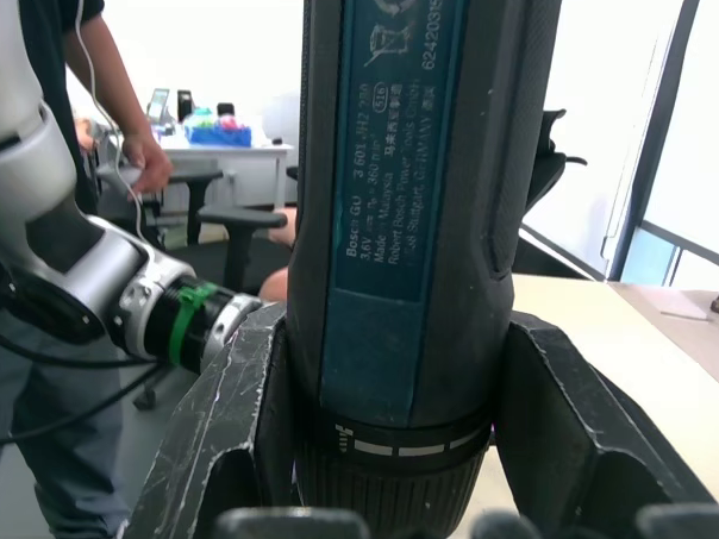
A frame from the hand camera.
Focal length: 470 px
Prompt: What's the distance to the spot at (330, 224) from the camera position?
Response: Close to 0.066 m.

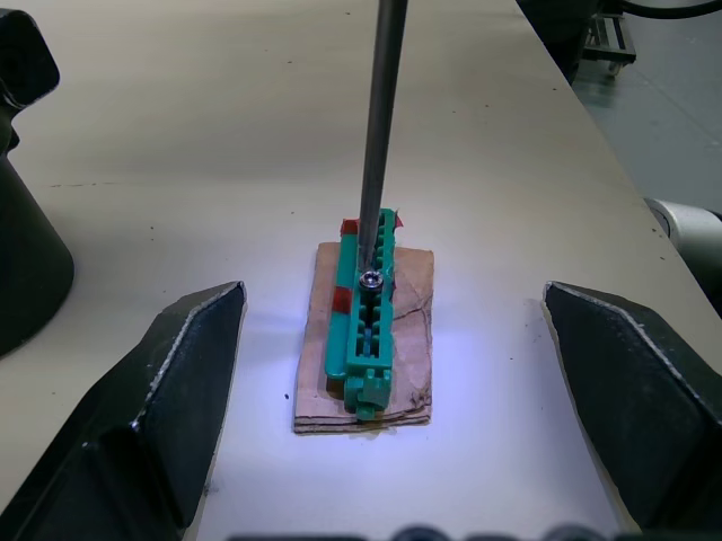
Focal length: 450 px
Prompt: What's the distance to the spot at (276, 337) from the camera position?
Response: Close to 0.097 m.

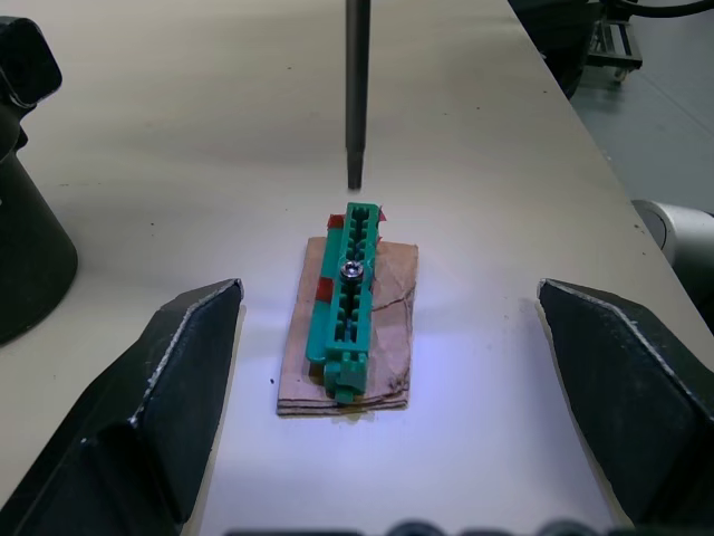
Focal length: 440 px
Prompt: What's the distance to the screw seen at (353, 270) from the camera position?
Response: Close to 0.091 m.

